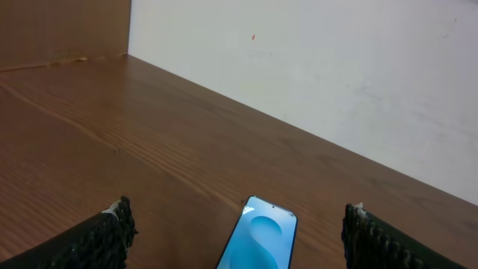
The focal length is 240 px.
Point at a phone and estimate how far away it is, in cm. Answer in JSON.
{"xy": [259, 246], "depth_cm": 28.2}
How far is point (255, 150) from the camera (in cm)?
47.2
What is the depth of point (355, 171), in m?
0.52
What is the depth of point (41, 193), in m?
0.27
